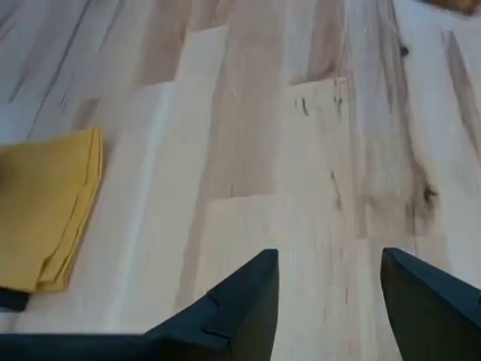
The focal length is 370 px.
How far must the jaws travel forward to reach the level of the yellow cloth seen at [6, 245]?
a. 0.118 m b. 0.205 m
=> a
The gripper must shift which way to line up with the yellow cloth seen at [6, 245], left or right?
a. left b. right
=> a
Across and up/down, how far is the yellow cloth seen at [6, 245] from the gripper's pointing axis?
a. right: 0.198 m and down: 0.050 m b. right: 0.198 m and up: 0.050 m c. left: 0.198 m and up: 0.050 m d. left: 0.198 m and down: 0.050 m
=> d
